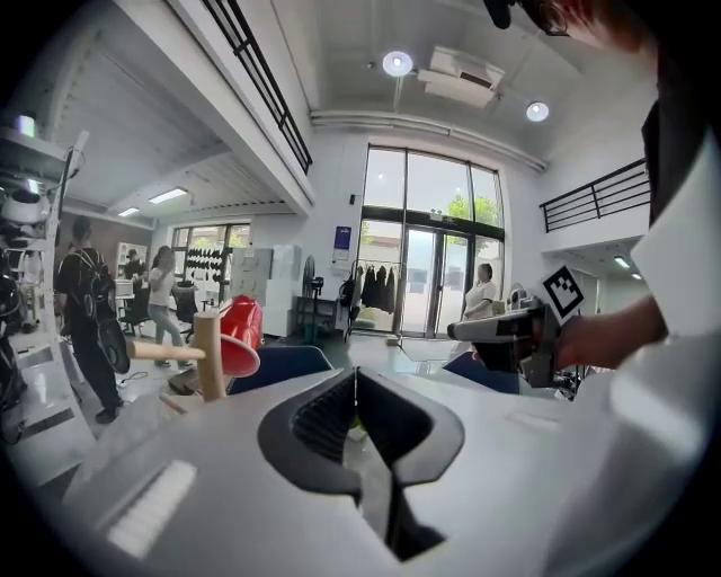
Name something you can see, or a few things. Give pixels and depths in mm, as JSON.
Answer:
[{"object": "red cup", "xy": [237, 335], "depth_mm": 141}]

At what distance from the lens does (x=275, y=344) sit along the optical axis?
8.232 ft

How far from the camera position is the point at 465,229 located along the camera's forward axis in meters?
3.373

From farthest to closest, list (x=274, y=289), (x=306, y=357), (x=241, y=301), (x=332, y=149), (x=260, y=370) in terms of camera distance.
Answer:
1. (x=332, y=149)
2. (x=274, y=289)
3. (x=306, y=357)
4. (x=260, y=370)
5. (x=241, y=301)

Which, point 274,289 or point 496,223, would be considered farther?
point 496,223

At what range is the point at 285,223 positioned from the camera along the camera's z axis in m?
3.299

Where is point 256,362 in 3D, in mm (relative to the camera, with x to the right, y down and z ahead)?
(-98, 79, 148)

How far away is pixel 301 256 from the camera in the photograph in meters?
3.281

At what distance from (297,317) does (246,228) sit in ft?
8.304

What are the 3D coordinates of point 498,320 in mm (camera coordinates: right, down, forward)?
(172, 44, 165)

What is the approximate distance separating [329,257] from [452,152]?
4040 millimetres

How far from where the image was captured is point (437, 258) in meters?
3.470

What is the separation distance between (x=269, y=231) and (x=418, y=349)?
377.3 cm

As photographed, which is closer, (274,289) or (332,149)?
(274,289)

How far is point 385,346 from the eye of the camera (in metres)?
2.909

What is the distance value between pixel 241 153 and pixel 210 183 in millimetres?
1619

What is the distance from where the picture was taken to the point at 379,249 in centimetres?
350.0

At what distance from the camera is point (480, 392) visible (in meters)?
0.499
